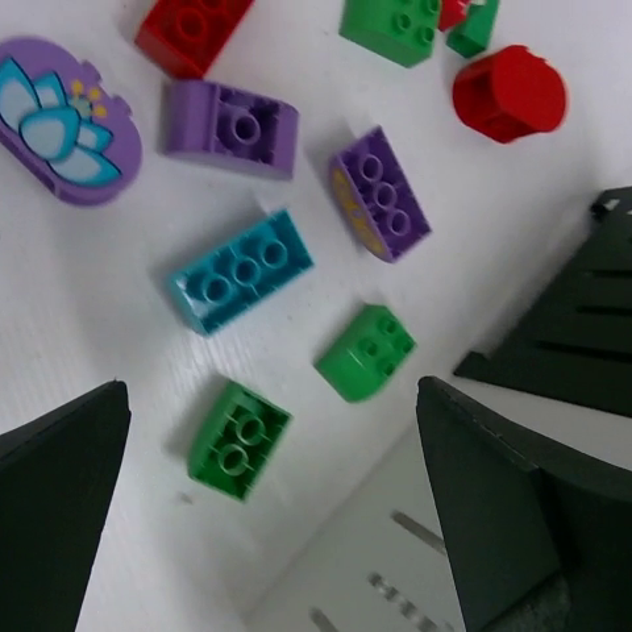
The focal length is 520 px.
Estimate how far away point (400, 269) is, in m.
0.30
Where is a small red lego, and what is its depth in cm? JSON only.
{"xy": [511, 98], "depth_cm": 28.6}
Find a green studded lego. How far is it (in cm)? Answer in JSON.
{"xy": [373, 348], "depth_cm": 27.3}
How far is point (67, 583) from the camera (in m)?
0.11
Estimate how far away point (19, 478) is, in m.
0.09
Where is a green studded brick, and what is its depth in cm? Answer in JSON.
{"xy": [396, 29], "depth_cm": 26.1}
